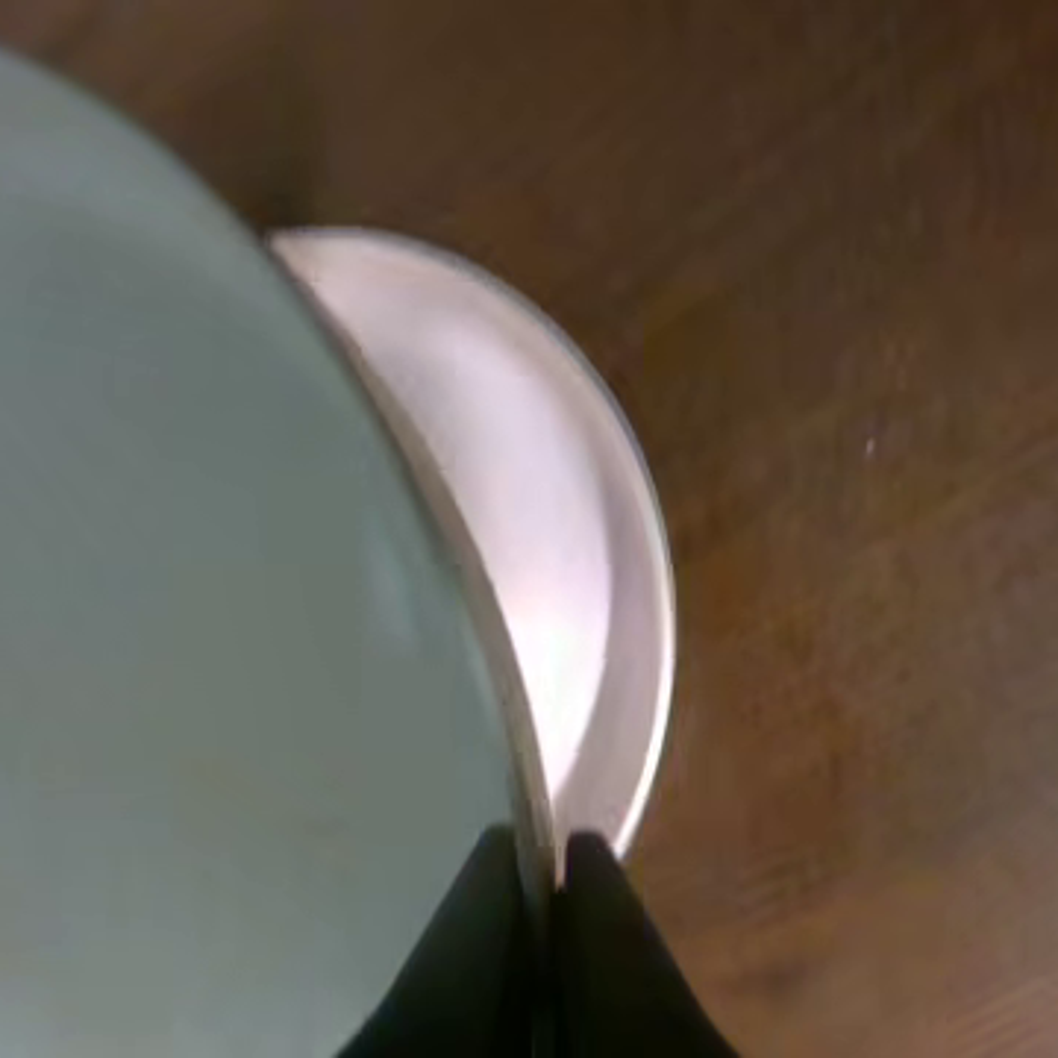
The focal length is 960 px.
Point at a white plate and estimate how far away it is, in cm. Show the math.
Position in the image: (565, 589)
Endpoints: (407, 240), (652, 780)
Size in the image = √((652 − 407)² + (780 − 240)²) = 593 px
Physical size ≈ 13.2 cm
Depth = focal length × physical size ÷ size in the image = 960 × 13.2 ÷ 593 = 21.4 cm
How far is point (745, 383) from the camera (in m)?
0.213
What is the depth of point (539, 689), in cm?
21.3
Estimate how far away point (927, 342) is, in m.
0.202
